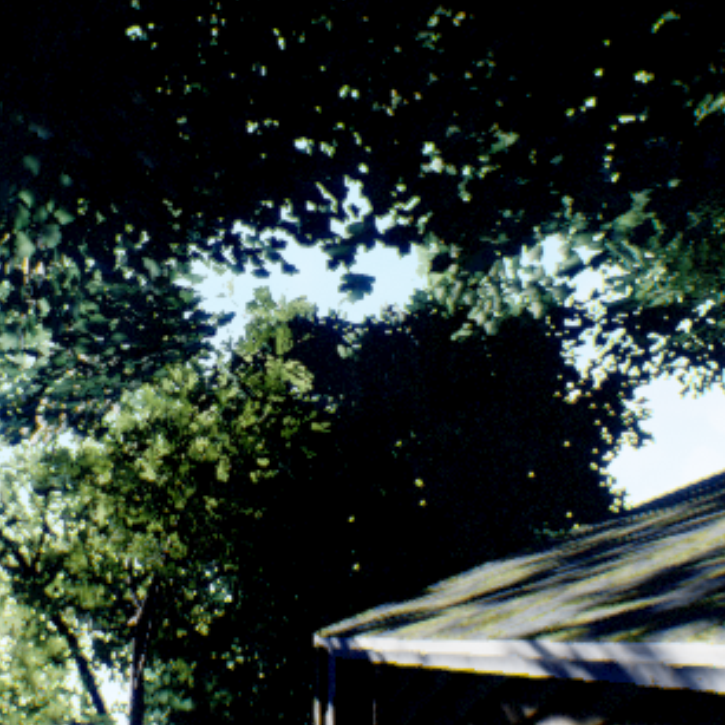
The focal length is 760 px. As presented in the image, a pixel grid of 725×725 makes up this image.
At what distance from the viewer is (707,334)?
30.2 meters

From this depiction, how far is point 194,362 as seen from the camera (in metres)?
27.8

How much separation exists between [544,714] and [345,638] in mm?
1622

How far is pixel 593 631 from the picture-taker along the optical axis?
11.7ft

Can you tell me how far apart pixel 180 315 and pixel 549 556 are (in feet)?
30.8

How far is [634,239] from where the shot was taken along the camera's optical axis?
21.7ft

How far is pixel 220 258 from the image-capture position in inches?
420

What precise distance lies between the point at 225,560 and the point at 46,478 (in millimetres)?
9943

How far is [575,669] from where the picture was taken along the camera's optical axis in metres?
3.77

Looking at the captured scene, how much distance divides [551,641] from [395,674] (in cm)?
378

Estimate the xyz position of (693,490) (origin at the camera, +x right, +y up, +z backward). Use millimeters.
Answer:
(3076, -1198, -8215)

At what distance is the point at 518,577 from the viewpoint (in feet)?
20.2

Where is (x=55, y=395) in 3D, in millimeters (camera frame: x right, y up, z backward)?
(-4088, -425, -9406)

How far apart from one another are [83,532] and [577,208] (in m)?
20.2

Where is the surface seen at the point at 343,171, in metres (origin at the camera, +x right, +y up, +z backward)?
(-0.19, 1.46, -5.69)

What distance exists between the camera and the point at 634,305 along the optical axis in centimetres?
3425

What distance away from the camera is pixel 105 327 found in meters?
11.2
